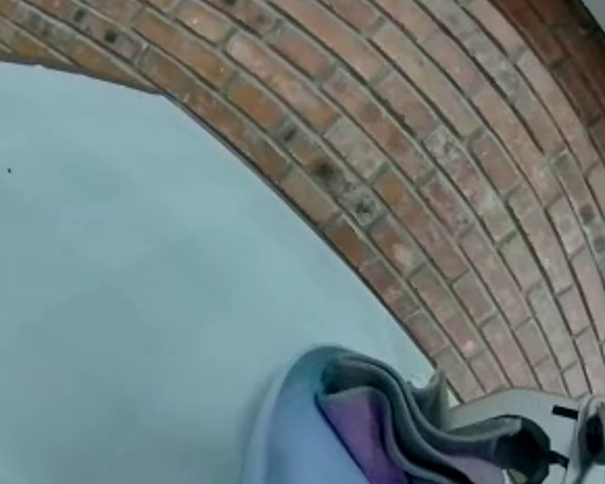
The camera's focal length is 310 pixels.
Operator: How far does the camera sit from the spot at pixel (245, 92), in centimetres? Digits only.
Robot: 57.6
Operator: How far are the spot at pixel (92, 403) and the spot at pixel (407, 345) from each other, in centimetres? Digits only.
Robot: 54.7
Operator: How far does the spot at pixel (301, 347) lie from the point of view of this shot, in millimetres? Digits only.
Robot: 229
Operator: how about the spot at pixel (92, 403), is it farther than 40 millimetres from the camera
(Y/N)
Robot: Y
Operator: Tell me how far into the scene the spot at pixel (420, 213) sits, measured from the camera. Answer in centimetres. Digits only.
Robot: 59.6
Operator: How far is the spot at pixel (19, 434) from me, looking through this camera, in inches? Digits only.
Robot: 2.2
